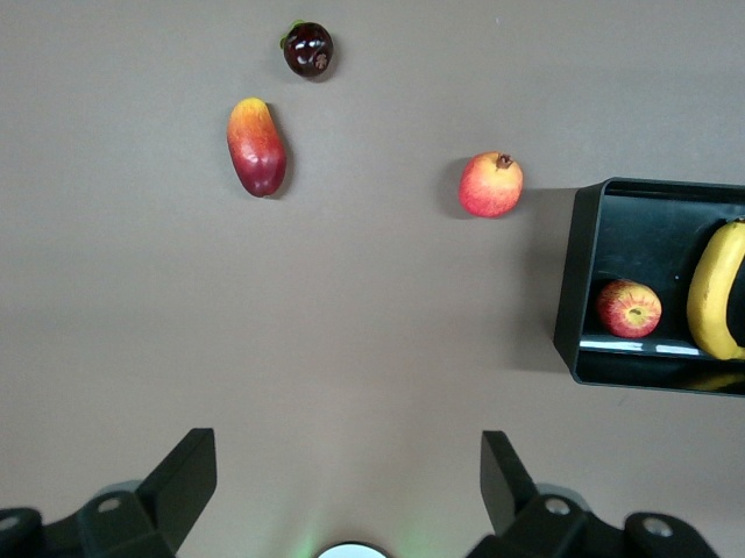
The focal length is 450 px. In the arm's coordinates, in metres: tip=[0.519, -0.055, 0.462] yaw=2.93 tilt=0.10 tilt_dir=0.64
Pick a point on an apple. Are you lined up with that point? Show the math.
Apple: at (490, 191)
Where the gripper would land: (390, 274)
Error right in the image ≈ 0.121 m
Error up in the image ≈ 0.108 m
Image right, in the arm's axes = (cos(yaw), sin(yaw)) = (cos(2.93), sin(2.93)) = (-0.978, 0.210)
Image up, in the arm's axes = (-sin(yaw), cos(yaw)) = (-0.210, -0.978)
Move = error right · image right + error up · image up = 0.121 · (-0.978, 0.210) + 0.108 · (-0.210, -0.978) = (-0.141, -0.080) m
Goal = tip + move = (0.519, -0.055) + (-0.141, -0.080) = (0.378, -0.135) m
Distance to move = √((-0.141)² + (-0.080)²) = 0.162 m
Lined up (within 0.02 m)? 0.162 ≥ 0.02, so no
